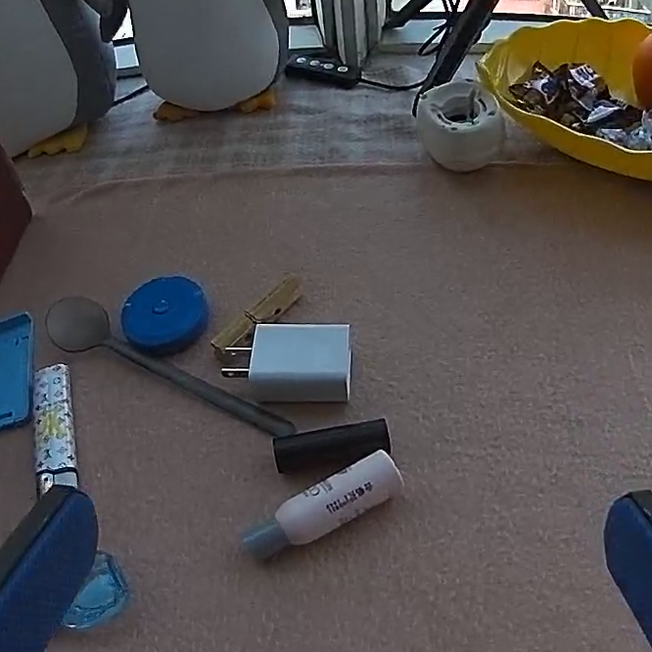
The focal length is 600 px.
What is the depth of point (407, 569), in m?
0.24
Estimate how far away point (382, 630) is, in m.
0.22
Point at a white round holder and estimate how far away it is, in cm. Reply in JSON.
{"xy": [456, 116], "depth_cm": 39.7}
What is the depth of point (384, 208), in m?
0.38
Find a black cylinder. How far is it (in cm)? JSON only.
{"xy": [332, 448], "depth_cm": 26.5}
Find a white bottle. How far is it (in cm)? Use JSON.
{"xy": [343, 496], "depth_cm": 24.3}
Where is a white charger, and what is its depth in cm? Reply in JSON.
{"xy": [294, 360], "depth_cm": 28.4}
